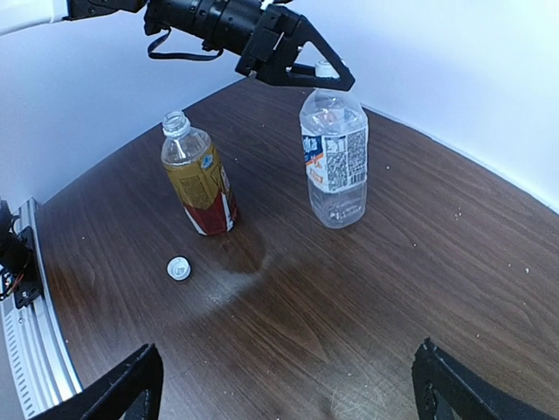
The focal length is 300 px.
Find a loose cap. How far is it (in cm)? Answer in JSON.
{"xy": [179, 268], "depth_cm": 37.8}
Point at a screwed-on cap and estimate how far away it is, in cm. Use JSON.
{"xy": [324, 70], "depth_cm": 25.7}
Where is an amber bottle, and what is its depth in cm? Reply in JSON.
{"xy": [201, 188], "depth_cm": 34.7}
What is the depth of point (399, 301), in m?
0.324
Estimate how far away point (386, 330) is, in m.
0.304
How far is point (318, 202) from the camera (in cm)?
37.5
